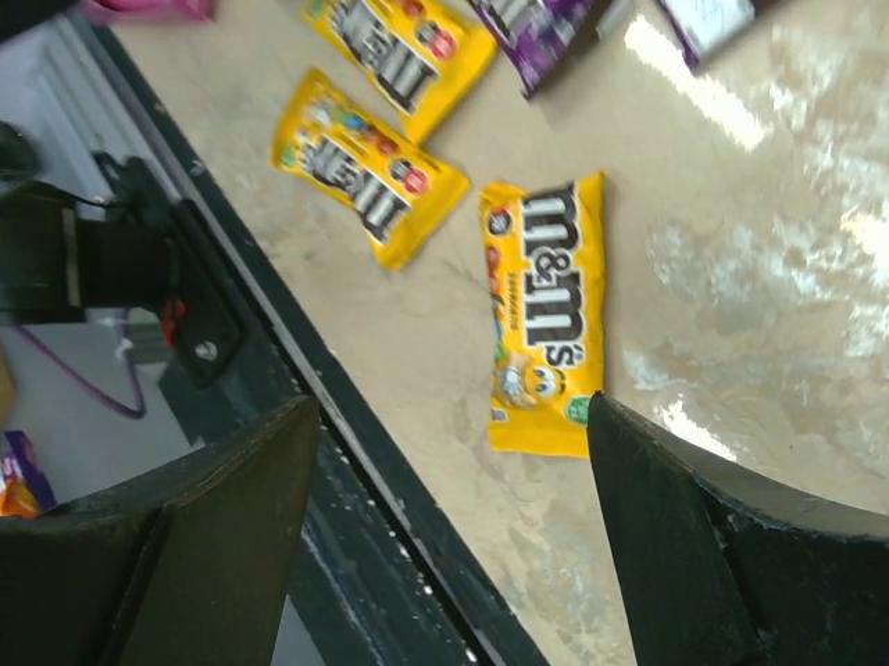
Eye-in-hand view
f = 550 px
In 'from the camera, the purple packet at x=704, y=24 is on the ___ of the yellow packet at x=403, y=193', which option is incorrect, right or left? left
Sorting the yellow packet at x=403, y=193 and the purple packet at x=704, y=24 by pixel x in ascending order, which comes first, the purple packet at x=704, y=24 or the yellow packet at x=403, y=193? the yellow packet
